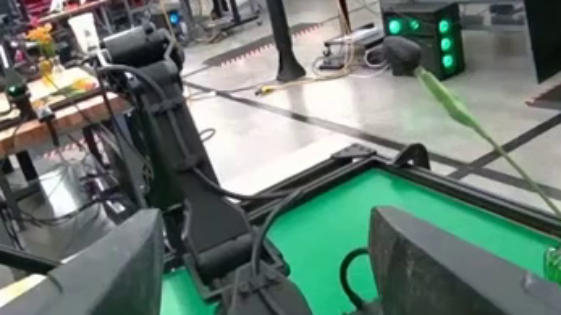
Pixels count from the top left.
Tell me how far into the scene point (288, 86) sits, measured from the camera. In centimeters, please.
429.4 cm
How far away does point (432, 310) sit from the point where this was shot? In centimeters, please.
8.4 cm
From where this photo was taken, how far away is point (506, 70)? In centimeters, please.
355.1 cm
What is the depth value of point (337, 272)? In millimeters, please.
730 mm
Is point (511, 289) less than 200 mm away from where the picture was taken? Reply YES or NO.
YES
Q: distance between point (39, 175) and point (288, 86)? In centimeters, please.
206.6 cm
